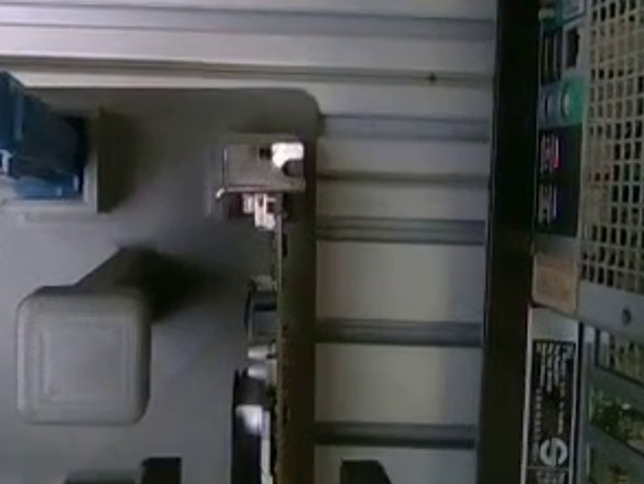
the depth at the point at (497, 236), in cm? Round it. In camera coordinates, the point at (497, 236) has a depth of 33 cm.
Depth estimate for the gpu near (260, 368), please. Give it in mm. The distance from the camera to the gpu near (260, 368) is 264 mm.
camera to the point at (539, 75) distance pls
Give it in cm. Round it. The distance from the camera to the point at (539, 75) is 32 cm.
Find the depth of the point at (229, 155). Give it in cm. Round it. The range from the camera to the point at (229, 155) is 21 cm.
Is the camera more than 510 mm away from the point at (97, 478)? No
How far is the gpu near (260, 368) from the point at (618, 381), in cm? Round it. Going straight from the gpu near (260, 368) to the point at (618, 381) covers 12 cm.
